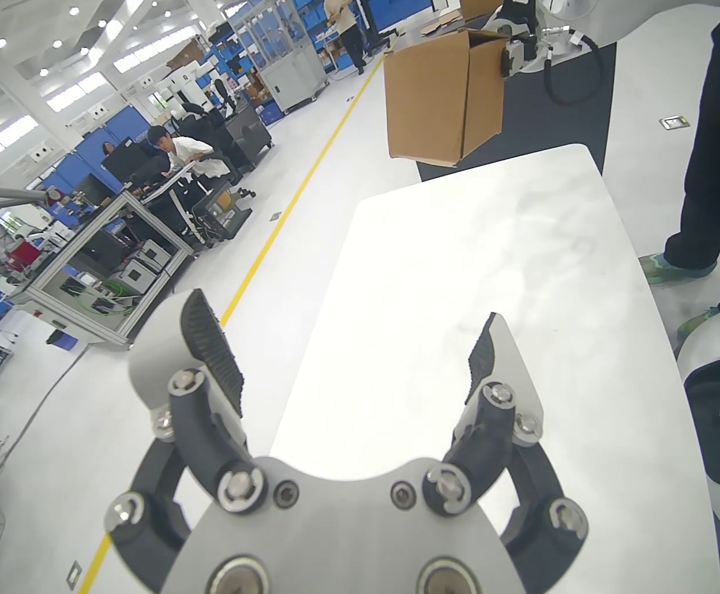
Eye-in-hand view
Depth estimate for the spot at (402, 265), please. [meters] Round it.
0.64 m
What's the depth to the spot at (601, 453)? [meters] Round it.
0.31 m
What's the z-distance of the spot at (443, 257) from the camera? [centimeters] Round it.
60 cm
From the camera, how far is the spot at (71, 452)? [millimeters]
1860 mm
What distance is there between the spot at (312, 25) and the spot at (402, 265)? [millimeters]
6680 mm
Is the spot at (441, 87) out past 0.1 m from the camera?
yep
